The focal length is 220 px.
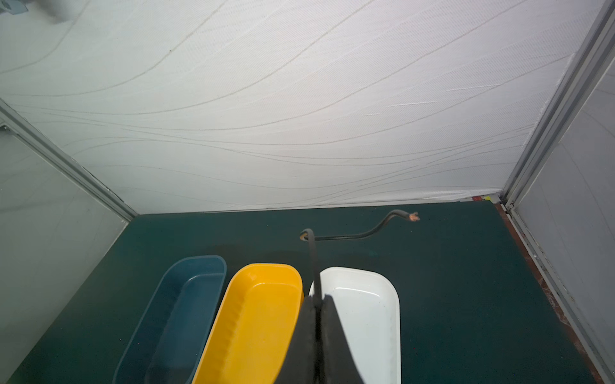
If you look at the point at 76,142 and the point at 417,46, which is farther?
the point at 76,142

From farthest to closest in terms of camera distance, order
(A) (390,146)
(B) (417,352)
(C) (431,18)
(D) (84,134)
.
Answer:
1. (D) (84,134)
2. (A) (390,146)
3. (B) (417,352)
4. (C) (431,18)

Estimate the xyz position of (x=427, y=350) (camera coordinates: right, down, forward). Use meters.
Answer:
(0.205, 0.271, 0.384)

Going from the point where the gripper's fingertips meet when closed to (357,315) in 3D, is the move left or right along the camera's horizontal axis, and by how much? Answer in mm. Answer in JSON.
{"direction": "right", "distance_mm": 91}

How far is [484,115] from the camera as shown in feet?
1.416

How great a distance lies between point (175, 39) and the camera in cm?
38.0

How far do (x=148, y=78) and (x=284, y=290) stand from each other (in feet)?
1.667

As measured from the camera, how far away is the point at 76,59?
422 mm

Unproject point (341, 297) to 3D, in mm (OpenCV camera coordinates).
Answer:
(62, 221, 462)

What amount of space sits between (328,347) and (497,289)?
53.2 cm

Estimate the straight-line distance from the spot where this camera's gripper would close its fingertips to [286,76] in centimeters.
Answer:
40.4

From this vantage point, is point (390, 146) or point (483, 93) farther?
point (390, 146)

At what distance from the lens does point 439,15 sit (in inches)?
12.99

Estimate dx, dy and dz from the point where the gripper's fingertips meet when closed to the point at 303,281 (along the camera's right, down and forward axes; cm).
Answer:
(-2.1, 15.7, 41.4)

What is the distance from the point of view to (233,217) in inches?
27.28

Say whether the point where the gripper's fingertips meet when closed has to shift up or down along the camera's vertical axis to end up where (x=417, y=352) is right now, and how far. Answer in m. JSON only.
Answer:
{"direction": "down", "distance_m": 0.225}

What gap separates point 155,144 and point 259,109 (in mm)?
310

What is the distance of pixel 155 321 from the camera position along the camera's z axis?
477 mm

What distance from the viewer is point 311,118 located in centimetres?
46.8

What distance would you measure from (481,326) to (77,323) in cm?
91.5

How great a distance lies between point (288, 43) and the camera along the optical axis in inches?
14.59

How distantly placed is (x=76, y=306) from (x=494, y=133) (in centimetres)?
109.9

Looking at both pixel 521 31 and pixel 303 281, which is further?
pixel 303 281

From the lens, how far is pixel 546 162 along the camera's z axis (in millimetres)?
439

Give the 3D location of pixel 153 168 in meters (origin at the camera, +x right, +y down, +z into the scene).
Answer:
(-0.454, -0.051, 0.615)

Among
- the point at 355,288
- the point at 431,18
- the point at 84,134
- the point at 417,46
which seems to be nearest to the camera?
the point at 431,18

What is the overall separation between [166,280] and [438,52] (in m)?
0.718
